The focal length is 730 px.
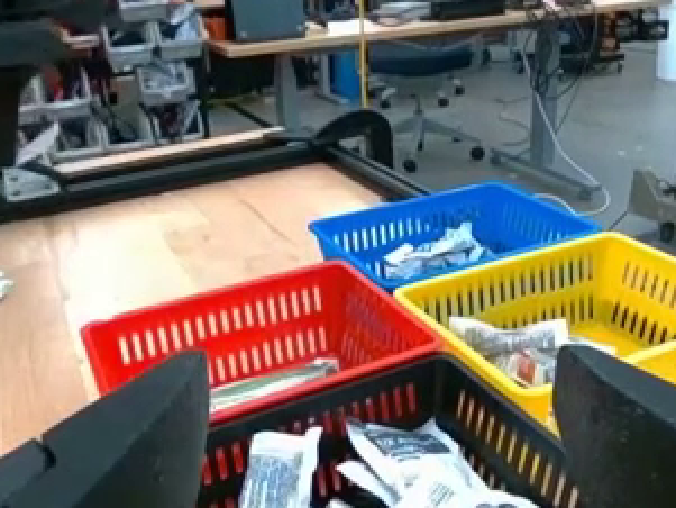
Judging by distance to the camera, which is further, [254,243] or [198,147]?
[198,147]

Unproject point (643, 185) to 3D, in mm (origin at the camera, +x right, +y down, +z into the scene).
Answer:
(1041, -234, 2539)

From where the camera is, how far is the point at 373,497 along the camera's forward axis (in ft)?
1.01

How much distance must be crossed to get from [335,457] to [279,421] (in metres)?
0.03

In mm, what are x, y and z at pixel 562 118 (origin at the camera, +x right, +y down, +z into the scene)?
(1169, -711, 3870)

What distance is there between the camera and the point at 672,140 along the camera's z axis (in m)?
3.34

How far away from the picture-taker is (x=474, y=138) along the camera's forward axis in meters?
3.52

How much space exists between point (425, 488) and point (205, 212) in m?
0.46

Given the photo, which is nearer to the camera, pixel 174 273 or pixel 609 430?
pixel 609 430

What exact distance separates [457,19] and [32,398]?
241.3 centimetres

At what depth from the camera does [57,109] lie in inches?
85.93

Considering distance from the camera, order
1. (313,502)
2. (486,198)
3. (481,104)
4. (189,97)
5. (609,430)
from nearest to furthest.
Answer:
(609,430), (313,502), (486,198), (189,97), (481,104)

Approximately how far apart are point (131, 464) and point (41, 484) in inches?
0.42

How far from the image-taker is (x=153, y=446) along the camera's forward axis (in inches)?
3.10

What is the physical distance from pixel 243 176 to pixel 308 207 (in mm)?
133

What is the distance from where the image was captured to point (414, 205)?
1.661 feet

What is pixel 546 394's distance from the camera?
0.30m

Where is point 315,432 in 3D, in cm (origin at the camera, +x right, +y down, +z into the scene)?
(-0.9, 7.1, 28.9)

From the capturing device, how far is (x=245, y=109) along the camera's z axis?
3.29 metres

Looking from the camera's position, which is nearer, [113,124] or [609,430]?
[609,430]

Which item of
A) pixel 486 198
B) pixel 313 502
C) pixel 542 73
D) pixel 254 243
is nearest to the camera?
pixel 313 502

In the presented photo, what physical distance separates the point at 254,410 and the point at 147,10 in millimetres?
2127

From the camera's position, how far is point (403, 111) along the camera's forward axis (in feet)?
13.33
